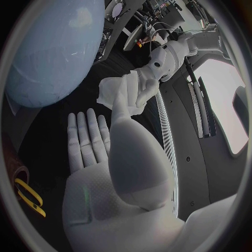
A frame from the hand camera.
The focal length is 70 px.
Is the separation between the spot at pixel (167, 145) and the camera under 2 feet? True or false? False
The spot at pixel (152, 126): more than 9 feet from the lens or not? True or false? False
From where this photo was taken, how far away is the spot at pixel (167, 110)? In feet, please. 5.9 feet
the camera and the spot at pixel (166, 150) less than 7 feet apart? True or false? True
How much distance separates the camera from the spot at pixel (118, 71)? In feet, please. 4.6 feet
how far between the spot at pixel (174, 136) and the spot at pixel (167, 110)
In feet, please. 2.4 feet
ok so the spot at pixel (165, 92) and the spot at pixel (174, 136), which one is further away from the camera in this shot The spot at pixel (165, 92)
